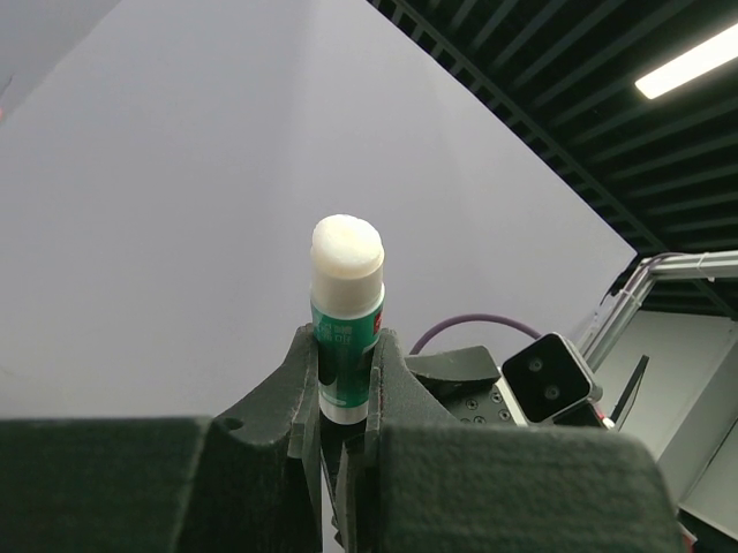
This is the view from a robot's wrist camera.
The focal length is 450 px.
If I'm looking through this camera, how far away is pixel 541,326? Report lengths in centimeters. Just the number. 86
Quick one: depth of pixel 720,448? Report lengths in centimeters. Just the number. 280
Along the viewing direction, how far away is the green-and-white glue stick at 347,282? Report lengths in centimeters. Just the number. 11
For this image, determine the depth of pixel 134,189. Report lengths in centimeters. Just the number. 73
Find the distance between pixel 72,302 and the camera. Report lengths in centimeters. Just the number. 72
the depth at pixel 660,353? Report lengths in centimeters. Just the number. 318
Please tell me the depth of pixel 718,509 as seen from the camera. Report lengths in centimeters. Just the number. 260
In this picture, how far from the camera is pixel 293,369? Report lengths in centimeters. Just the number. 11
